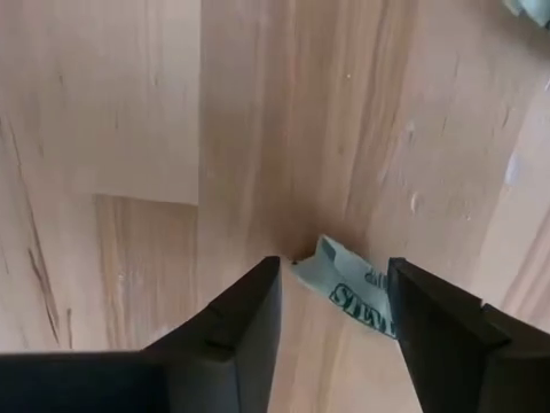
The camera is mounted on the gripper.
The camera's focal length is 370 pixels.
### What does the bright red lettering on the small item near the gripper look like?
The lettering is dark green, not red.

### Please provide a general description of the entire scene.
A gripper with two black fingers is positioned above a light wooden surface with visible grain and joined boards. A small, pale item printed with dark green lettering lies between the fingers. Part of another pale object is visible in the upper right corner.

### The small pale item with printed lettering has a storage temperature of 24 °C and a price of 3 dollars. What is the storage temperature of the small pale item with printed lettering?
The storage temperature of the item is 24 °C.

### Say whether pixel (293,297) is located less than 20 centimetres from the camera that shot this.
Yes

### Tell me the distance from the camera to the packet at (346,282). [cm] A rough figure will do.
11 centimetres from the camera.

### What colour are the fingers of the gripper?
The fingers of the gripper are black.

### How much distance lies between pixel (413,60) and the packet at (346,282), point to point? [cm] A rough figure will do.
They're about 6 centimetres apart.

